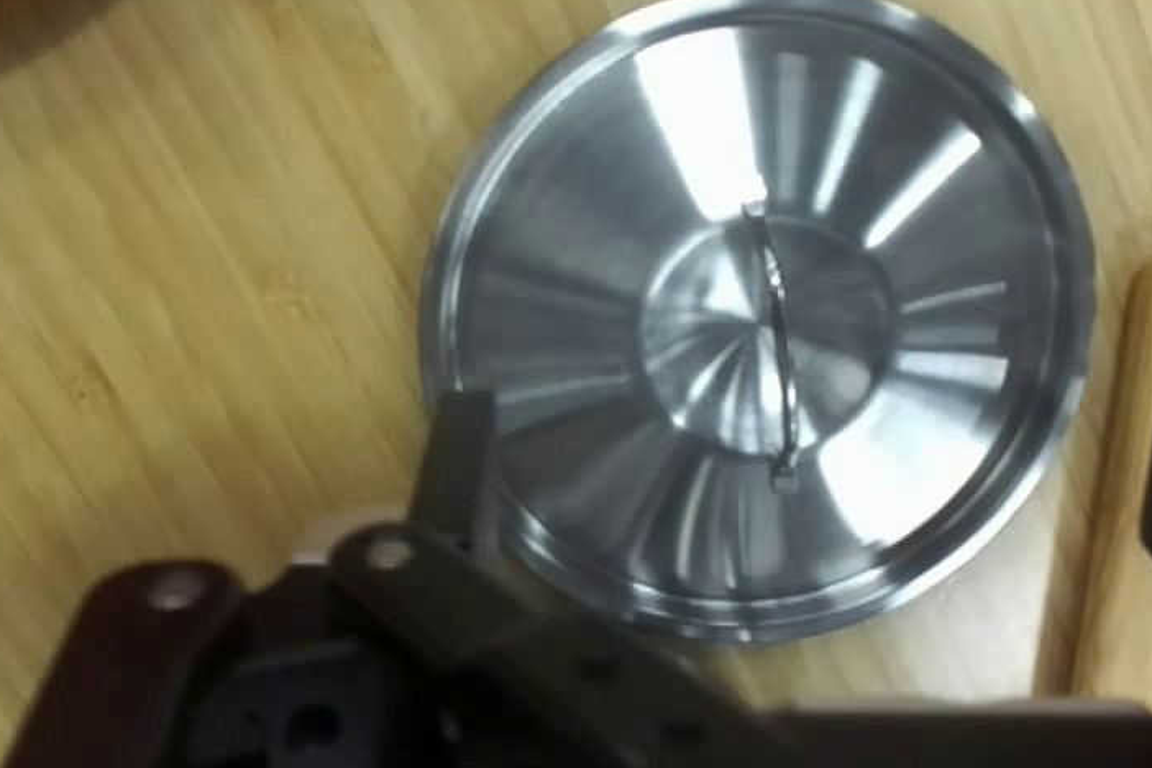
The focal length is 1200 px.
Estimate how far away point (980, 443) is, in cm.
22.5
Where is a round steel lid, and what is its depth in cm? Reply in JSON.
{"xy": [763, 273], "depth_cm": 21.5}
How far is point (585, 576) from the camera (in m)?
0.225
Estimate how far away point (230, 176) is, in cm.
20.9
